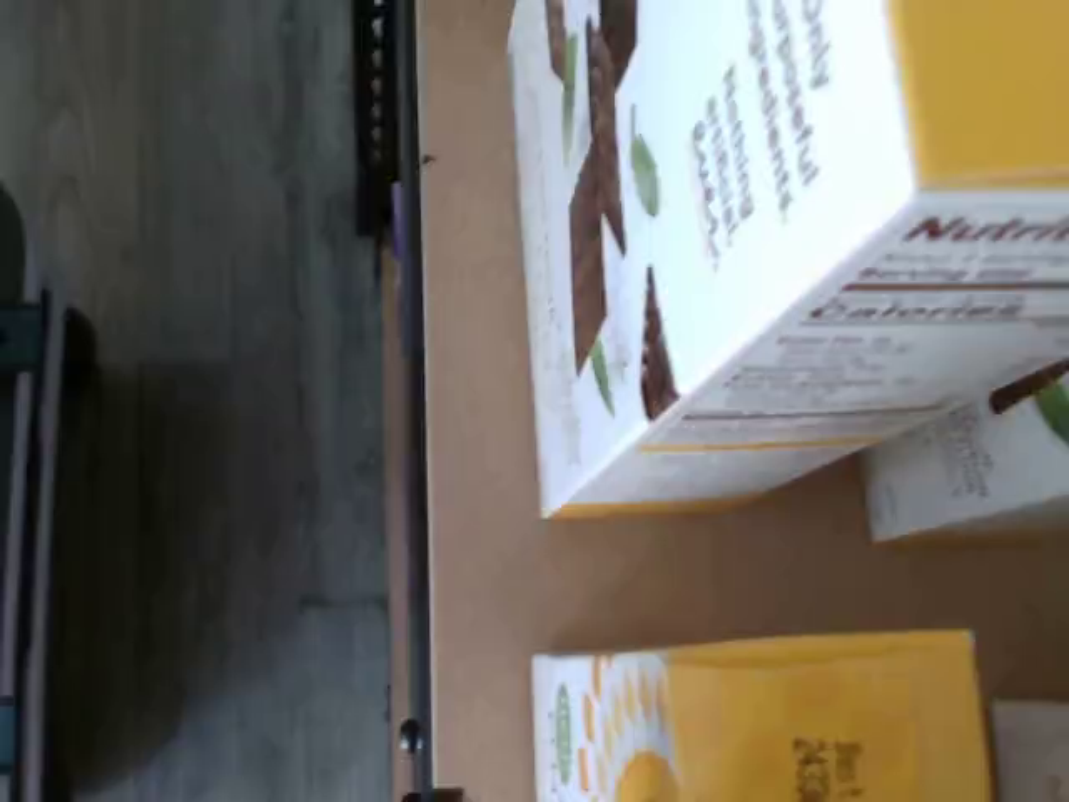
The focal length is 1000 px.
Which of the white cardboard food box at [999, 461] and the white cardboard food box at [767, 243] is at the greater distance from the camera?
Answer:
the white cardboard food box at [999, 461]
